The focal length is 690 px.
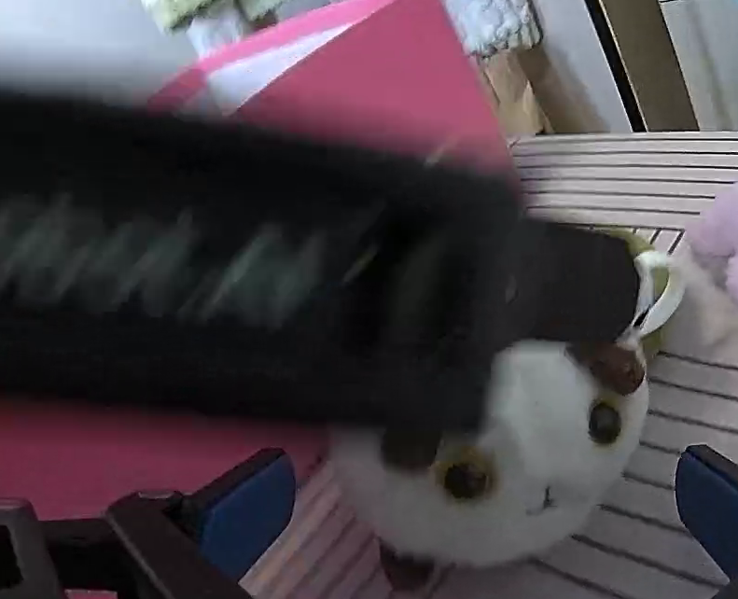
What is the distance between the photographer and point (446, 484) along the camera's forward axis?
137 mm

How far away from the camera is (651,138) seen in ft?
0.981

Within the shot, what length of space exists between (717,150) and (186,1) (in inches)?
32.69

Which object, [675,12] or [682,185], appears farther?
[675,12]

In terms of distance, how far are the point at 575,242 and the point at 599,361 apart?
4.9 centimetres

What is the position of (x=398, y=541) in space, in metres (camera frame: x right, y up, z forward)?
(0.005, -0.053, 0.147)

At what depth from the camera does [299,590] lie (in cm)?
19.5

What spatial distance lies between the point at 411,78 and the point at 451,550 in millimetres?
173

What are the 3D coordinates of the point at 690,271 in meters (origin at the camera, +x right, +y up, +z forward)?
(0.108, 0.010, 0.217)

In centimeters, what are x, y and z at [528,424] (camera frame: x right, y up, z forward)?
(3.0, -2.4, 12.9)

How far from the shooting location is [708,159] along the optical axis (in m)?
0.262

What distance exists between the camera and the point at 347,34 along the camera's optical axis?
228 mm

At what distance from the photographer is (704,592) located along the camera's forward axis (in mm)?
132

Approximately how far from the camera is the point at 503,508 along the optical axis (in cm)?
13.4

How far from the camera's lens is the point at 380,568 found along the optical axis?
18.7cm

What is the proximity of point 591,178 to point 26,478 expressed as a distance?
9.97 inches

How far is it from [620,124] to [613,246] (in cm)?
128.4

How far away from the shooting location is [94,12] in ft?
4.581

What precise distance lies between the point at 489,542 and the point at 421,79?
0.176 metres
